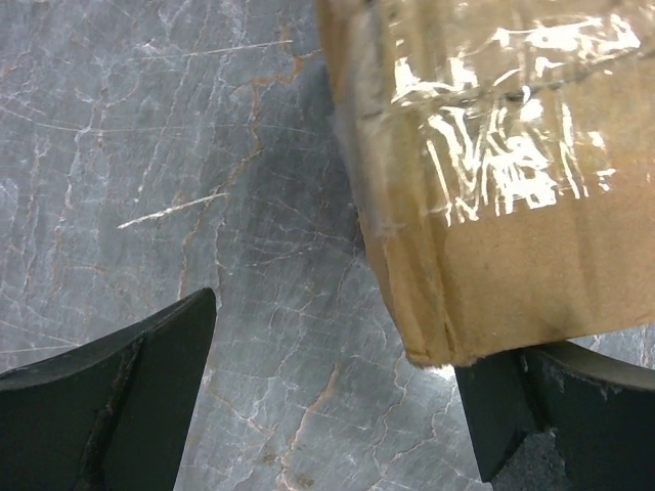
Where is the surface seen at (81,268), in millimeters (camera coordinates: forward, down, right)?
(234, 13, -148)

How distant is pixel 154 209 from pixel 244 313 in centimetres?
7.8

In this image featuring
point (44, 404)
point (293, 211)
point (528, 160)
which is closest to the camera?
point (44, 404)

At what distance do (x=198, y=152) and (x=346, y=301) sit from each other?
11.7 cm

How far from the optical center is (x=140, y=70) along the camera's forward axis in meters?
0.22

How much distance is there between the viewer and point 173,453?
0.364ft

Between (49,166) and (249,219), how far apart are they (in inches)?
4.75

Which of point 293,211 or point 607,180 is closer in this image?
point 607,180

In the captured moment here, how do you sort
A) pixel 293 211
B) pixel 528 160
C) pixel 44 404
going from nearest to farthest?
pixel 44 404 → pixel 528 160 → pixel 293 211

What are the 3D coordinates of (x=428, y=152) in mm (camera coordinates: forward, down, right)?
(83, -19, 20)

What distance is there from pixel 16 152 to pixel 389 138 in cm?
24.4

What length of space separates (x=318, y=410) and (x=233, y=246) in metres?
0.11

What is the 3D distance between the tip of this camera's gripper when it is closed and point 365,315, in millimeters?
82

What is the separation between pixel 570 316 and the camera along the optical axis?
0.280 ft

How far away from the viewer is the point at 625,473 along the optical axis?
0.06 m

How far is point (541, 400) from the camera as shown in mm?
81

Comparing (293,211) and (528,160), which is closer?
(528,160)

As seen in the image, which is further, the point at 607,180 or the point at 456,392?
the point at 456,392

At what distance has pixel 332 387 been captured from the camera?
0.23 metres

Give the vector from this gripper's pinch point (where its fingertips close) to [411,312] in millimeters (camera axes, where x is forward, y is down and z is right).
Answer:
(-61, -4, 19)

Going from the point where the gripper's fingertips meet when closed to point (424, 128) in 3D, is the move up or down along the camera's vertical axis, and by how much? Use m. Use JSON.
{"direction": "up", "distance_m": 0.043}

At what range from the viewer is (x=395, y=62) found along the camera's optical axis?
82 mm

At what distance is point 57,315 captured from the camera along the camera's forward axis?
0.24 metres

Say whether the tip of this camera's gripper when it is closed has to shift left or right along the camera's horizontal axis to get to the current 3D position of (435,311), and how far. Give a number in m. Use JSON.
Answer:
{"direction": "right", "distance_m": 0.024}

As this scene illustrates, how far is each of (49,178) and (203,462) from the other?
0.626ft

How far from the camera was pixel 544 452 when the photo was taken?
0.261 ft

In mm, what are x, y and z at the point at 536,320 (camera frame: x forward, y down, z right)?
(86, 16, 44)
